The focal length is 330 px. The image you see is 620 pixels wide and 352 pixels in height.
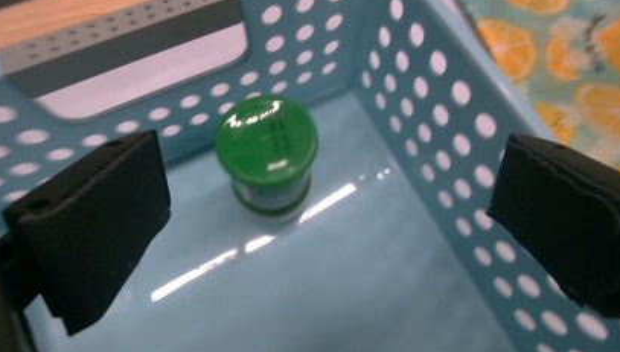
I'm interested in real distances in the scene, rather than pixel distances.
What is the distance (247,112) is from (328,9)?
5.9cm

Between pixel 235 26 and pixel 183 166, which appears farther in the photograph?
pixel 183 166

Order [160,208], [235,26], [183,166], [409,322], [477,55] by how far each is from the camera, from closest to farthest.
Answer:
[160,208] → [477,55] → [235,26] → [409,322] → [183,166]

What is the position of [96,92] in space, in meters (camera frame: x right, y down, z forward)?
(-0.084, -0.033, 0.128)

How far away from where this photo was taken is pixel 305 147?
0.126m

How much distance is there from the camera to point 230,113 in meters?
0.128

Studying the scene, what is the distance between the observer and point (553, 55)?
0.213 m

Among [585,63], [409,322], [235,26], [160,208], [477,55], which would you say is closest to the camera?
[160,208]

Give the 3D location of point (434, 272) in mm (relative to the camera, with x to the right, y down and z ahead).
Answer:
(63, 48, 167)

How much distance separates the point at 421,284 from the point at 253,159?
105mm

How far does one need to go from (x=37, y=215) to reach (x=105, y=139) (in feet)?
0.348

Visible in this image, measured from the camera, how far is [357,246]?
6.64 inches

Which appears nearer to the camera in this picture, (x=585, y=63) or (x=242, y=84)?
(x=242, y=84)

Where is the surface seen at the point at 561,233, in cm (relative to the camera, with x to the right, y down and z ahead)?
(5.1, 1.2, 6.7)

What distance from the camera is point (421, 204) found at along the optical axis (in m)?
0.178

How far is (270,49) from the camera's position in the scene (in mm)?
147

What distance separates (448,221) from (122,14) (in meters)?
0.162

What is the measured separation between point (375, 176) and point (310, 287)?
0.068m

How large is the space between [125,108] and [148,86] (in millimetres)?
14

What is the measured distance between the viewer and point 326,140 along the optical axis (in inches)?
7.40

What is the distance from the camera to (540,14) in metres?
0.222

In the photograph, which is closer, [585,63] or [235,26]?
[235,26]

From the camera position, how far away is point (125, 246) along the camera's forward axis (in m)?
0.072
